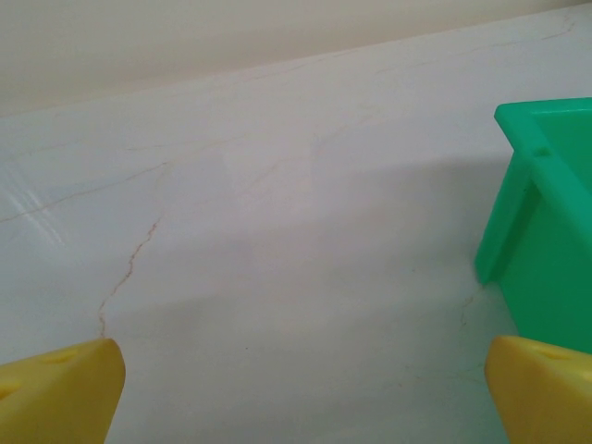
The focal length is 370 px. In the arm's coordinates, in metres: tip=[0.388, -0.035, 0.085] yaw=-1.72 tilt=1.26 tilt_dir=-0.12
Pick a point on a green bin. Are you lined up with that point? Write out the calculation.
Green bin: pixel (535, 250)
Where the gripper would land, going straight down: (319, 440)
Error right in the image: about 0.088 m
Error up in the image: about 0.051 m
Image right, in the arm's axes = (cos(yaw), sin(yaw)) = (cos(-1.72), sin(-1.72)) = (-0.149, -0.989)
Image up, in the arm's axes = (-sin(yaw), cos(yaw)) = (0.989, -0.149)
Move = error right * image right + error up * image up = 0.088 * (-0.149, -0.989) + 0.051 * (0.989, -0.149) = (0.037, -0.095) m
Goal = tip + move = (0.388, -0.035) + (0.037, -0.095) = (0.425, -0.130) m
Length of the move = sqrt(0.037^2 + (-0.095)^2) = 0.102 m
Lined up (within 0.02 m)? 0.102 >= 0.02, so no
